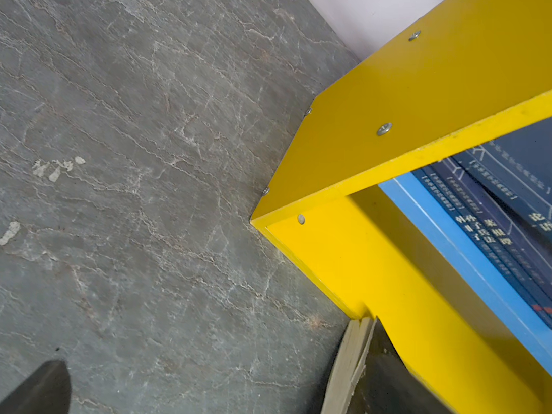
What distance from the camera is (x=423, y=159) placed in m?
0.210

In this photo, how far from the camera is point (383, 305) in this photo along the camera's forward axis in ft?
1.322

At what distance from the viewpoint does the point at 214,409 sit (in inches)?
10.49

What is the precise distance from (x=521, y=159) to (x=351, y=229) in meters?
0.178

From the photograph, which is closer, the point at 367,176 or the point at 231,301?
the point at 367,176

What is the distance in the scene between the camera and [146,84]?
0.295 meters

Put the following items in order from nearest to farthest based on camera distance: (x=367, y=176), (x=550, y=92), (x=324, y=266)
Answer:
(x=550, y=92) → (x=367, y=176) → (x=324, y=266)

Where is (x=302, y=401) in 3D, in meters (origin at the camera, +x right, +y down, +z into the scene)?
(0.019, 0.160, 0.320)

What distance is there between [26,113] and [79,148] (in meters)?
0.045

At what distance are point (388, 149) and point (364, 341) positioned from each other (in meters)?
0.192

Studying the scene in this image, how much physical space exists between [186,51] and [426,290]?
15.15 inches

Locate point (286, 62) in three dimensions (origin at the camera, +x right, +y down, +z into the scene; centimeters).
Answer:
(1.0, -17.0, 42.8)

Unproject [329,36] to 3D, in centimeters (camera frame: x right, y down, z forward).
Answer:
(7.3, -23.2, 50.4)

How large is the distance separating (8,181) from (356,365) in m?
0.317

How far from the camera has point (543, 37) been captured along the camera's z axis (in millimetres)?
190

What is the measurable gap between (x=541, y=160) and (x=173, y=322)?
27.6 centimetres

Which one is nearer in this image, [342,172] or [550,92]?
[550,92]

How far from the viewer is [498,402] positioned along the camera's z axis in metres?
0.493

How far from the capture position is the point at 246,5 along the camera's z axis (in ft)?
1.345

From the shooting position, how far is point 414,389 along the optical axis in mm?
89

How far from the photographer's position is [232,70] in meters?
0.368

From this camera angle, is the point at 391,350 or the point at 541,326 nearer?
the point at 541,326

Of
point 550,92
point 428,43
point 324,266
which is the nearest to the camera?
point 550,92
